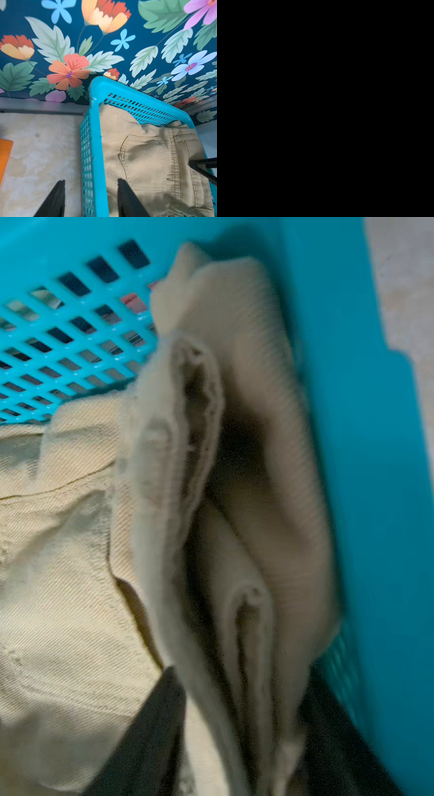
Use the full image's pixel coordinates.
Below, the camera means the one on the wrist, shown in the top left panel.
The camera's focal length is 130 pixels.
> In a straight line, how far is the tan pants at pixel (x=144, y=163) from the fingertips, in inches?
about 8.4 in
